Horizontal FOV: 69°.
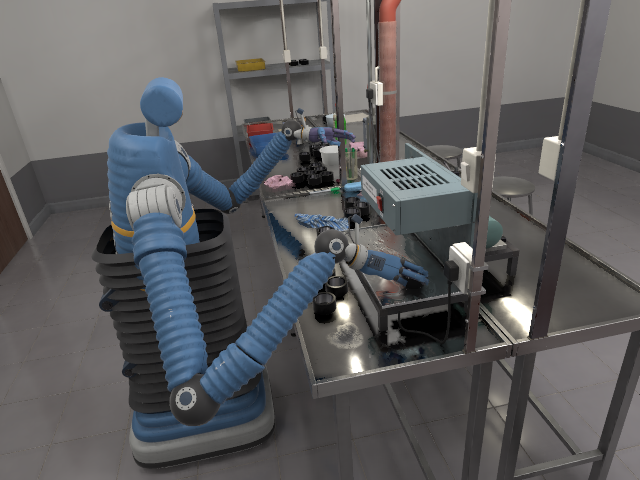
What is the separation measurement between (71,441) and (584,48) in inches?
86.82

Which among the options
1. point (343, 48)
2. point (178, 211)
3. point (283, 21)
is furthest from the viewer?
point (343, 48)

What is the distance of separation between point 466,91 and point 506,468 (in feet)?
12.90

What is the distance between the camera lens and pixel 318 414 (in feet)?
6.44

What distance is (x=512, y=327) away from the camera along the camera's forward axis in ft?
3.97

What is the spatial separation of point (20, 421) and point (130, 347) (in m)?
0.92

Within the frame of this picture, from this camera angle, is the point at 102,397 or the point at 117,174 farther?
the point at 102,397

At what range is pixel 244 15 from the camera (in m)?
3.88

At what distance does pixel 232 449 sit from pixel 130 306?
2.305 ft

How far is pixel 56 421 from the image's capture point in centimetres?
203.0

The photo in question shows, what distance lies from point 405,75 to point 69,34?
2.88 meters

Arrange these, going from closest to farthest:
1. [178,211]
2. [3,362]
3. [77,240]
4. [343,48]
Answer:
[178,211] < [3,362] < [77,240] < [343,48]

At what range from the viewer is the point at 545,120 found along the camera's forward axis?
489.3cm

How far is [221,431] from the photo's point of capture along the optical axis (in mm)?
1750

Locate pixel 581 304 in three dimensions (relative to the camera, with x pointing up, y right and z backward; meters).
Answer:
(-0.177, 0.718, -1.275)

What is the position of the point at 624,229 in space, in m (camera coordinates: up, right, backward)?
(0.073, 2.115, -3.224)

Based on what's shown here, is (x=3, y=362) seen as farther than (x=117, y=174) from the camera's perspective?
Yes

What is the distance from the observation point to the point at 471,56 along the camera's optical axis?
14.542 ft

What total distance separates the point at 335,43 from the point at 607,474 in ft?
6.05

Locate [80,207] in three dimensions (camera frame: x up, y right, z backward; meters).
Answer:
(0.299, -2.207, -4.277)

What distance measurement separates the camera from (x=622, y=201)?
3.63 meters

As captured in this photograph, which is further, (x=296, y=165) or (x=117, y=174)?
(x=296, y=165)

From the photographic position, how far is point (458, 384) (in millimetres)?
2058
